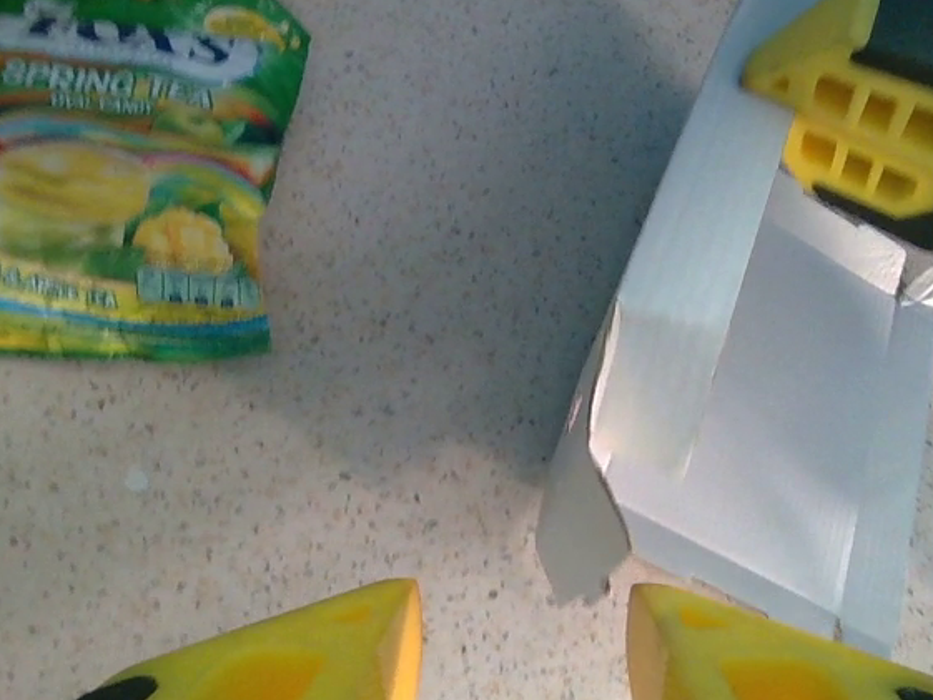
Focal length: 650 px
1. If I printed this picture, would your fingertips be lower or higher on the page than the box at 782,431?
Lower.
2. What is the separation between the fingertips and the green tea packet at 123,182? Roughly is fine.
22 centimeters.
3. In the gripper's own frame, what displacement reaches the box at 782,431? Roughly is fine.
13 centimeters right / 10 centimeters down / 21 centimeters forward.
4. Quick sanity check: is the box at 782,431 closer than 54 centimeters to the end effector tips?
Yes.
